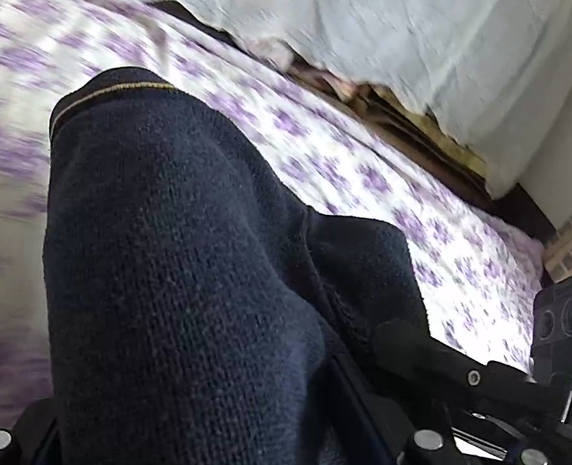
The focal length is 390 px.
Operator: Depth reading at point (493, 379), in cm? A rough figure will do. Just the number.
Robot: 12
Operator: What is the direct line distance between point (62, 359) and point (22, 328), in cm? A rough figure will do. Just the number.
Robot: 11
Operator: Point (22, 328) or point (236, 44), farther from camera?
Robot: point (236, 44)
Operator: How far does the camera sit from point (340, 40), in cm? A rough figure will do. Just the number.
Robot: 69
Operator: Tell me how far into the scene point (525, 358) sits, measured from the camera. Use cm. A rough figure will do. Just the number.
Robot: 59
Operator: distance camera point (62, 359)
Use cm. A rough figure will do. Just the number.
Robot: 8
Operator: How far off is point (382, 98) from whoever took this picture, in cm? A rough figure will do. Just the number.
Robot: 80
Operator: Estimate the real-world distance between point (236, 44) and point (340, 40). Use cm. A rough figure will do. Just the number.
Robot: 20
